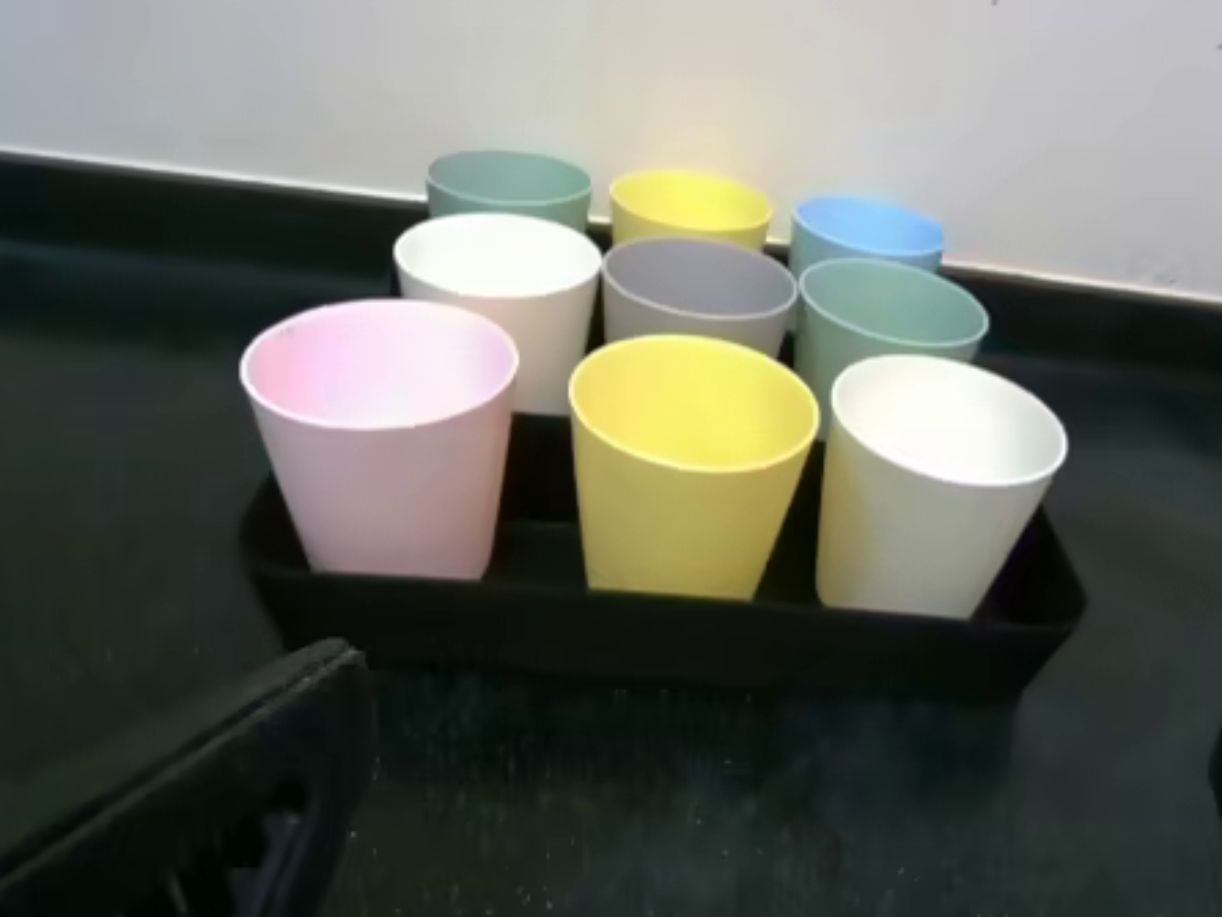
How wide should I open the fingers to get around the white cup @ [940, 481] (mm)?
about 65 millimeters

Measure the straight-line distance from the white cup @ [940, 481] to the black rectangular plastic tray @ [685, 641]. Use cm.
about 9.0 centimeters

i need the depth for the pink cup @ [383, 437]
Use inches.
about 9.3 inches

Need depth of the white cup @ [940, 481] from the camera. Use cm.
about 25.1 centimeters

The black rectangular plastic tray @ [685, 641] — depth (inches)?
about 10.6 inches

